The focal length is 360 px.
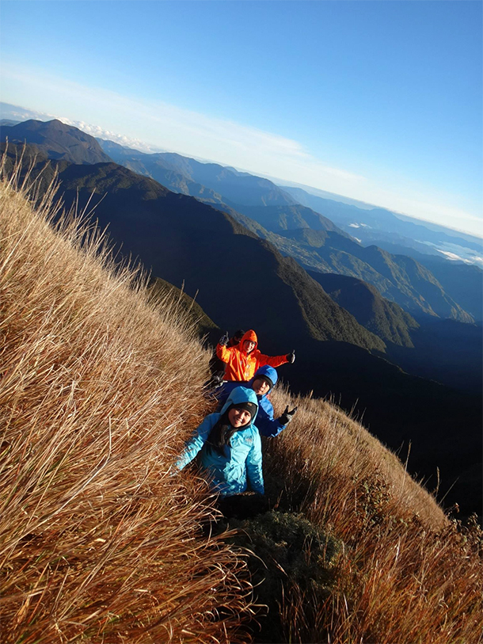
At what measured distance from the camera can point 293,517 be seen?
210cm

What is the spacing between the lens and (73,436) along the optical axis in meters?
1.20

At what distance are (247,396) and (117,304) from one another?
1.78 m

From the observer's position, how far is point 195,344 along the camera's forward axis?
18.4 ft

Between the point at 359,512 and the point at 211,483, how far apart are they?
3.30 ft

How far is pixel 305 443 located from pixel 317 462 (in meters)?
0.43

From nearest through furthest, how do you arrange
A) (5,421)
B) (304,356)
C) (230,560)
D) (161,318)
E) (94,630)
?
(94,630) → (5,421) → (230,560) → (161,318) → (304,356)

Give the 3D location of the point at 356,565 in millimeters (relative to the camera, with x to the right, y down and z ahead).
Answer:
(564, 1189, 1748)

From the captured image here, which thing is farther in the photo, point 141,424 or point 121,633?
point 141,424

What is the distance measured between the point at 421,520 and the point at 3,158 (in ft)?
15.7

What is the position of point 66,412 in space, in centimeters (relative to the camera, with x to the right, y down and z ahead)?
(-56, 29, 115)

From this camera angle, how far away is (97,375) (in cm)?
169

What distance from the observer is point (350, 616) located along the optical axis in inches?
52.1

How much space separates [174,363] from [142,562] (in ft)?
8.35

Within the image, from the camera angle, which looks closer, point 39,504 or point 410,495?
point 39,504

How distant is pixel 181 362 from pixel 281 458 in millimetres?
1413

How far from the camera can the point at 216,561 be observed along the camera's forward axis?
1354mm

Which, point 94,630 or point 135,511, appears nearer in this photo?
point 94,630

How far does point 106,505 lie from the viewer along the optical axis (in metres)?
1.22

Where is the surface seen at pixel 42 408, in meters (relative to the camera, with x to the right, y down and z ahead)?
(-0.71, 0.31, 1.28)

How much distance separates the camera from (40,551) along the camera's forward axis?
953 millimetres

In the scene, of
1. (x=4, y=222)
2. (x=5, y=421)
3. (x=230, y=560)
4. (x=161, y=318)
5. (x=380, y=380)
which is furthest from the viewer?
(x=380, y=380)

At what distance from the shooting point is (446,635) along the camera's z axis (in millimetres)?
1447
